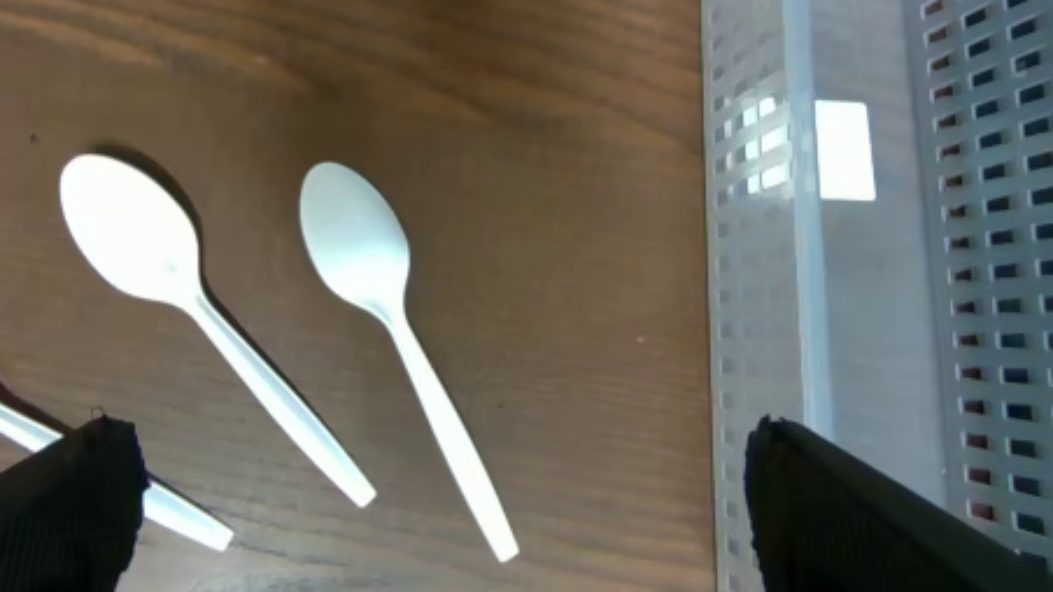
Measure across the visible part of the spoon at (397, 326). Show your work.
Physical size ~ 17.1 cm
Opposite edges: (317, 165), (512, 555)
Size in pixels = sqrt((512 - 317)**2 + (555 - 165)**2) = 436 px
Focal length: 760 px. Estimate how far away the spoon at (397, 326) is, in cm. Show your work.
Distance from the camera = focal length * physical size / size in pixels = 760 * 17.1 / 436 = 29.8 cm
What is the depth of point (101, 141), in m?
0.301
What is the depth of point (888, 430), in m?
0.317
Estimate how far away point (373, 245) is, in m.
0.300
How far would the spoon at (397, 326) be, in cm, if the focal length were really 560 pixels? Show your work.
Distance from the camera = focal length * physical size / size in pixels = 560 * 17.1 / 436 = 22.0 cm
